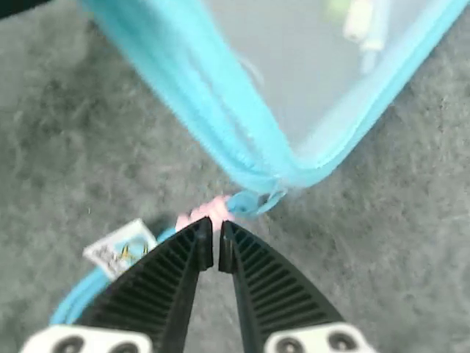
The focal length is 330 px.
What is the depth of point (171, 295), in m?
0.092
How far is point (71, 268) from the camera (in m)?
0.179
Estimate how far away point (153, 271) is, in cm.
9.8
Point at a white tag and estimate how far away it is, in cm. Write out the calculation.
Location: (114, 253)
Endpoints: (98, 265), (146, 227)
Size in pixels = √((146 - 98)² + (265 - 227)²) = 61 px
Actual size ≈ 3.3 cm
Depth = focal length · actual size / size in pixels = 330 · 3.3 / 61 = 17.9 cm
